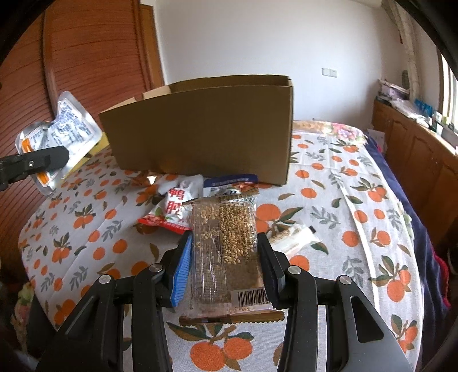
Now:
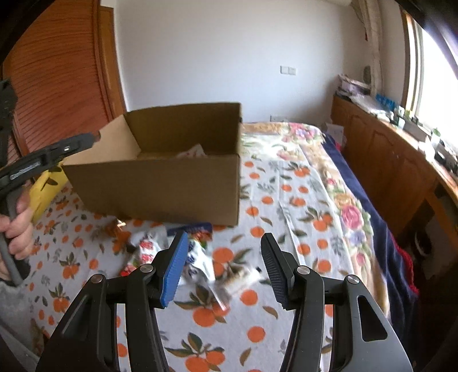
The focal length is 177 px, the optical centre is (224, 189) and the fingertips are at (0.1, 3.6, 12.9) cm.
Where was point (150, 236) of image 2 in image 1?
[183, 186]
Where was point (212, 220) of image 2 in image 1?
[258, 173]
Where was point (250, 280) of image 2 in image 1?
[302, 239]
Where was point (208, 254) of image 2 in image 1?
[251, 208]
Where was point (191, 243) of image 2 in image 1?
[232, 193]
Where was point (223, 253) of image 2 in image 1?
[269, 209]
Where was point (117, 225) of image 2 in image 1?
[147, 177]
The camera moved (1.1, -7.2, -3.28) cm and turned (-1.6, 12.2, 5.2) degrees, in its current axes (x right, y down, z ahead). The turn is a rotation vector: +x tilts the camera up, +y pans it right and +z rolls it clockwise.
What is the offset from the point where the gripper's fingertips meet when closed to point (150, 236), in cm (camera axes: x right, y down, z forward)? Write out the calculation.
In image 1: (183, 186)
Lens distortion: too large to triangulate
Depth by eye ≈ 23.0 cm
Right of the camera ≈ -10.6 cm
Down from the camera ≈ 6.8 cm
Offset = (right, down, depth) - fingertips = (-10.6, 6.8, 23.0) - (0.1, 3.6, 12.9) = (-10.7, 3.2, 10.1) cm
Is that point where the fingertips would close? no
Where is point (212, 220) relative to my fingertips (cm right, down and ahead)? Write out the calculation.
In image 1: (258, 173)
Lens distortion: small
Without the rotation = (258, 173) rotated by (1.6, -12.2, -5.2) degrees = (218, 167)
Parallax in y = 167 - 220 = -53 px
Pixels from centre = 167 - 189 = -22 px
Depth = (focal length * move down - pixels from centre * move ahead) / parallax = (177 * (-7.2) - (-22) * (-3.28)) / (-53) = (-1274.4 - 72.16) / (-53) = -1346.56 / (-53) = 25.4 cm
Right of the camera = (x - centre x) * depth / focal length = (212 - 224) * 25.4 / 177 = -1.7 cm
Down from the camera = (y - centre y) * depth / focal length = (220 - 189) * 25.4 / 177 = 4.4 cm
Offset = (right, down, depth) - fingertips = (-1.7, 4.4, 25.4) - (0.1, 3.6, 12.9) = (-1.8, 0.8, 12.5) cm
Is that point where the fingertips would close? no
